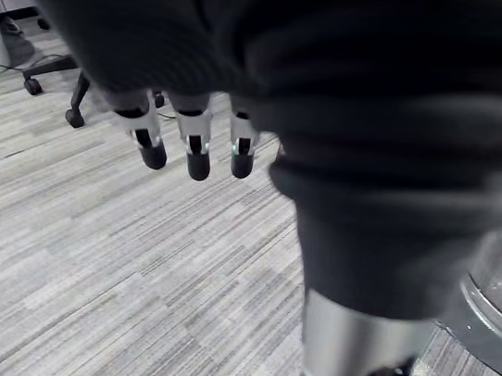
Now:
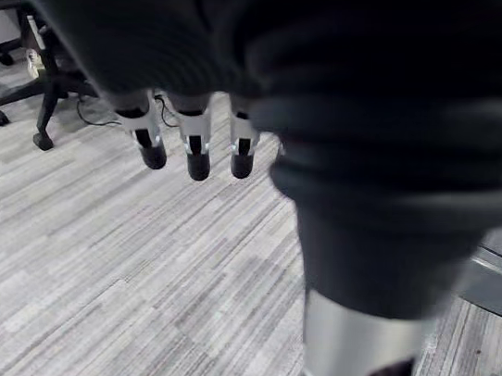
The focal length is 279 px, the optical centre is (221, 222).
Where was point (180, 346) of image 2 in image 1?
[187, 347]
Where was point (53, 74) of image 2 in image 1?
hidden
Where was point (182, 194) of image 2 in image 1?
[205, 194]
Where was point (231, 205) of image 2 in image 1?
[251, 212]
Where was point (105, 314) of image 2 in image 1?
[119, 305]
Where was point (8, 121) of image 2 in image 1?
[42, 91]
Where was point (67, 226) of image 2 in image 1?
[90, 210]
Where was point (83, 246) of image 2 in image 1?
[104, 234]
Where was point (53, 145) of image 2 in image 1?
[84, 124]
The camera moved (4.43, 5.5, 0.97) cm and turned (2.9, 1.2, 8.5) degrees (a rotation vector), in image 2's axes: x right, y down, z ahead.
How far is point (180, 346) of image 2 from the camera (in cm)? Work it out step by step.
Match in image 1: (187, 347)
Lens distortion: small
Without the rotation = (187, 347) rotated by (-2.9, -1.2, -8.5) degrees = (201, 369)
Disparity in y = 369 − 346 = 23 px
Pixels from centre = 369 − 222 = 147 px
Depth = (focal length × move down − pixels from centre × move ahead) ÷ disparity = (279 × 5.5 − 147 × 0.97) ÷ 23 = (1534.5 − 142.59) ÷ 23 = 1391.91 ÷ 23 = 60.5 cm
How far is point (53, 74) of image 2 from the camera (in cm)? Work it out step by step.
Match in image 1: hidden, so can't triangulate
Depth by eye ≈ 114.9 cm
